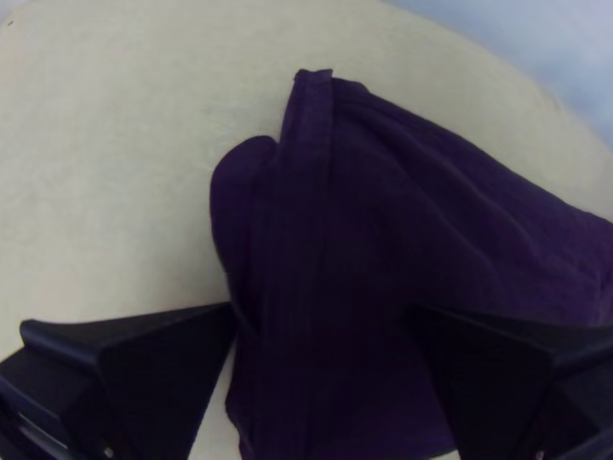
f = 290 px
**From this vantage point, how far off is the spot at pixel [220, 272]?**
12.0 centimeters.

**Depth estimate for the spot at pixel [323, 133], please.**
11.9 centimeters.

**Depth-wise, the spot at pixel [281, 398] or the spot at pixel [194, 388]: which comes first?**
The spot at pixel [194, 388].

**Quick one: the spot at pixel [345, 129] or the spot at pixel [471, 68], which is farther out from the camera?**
The spot at pixel [471, 68].

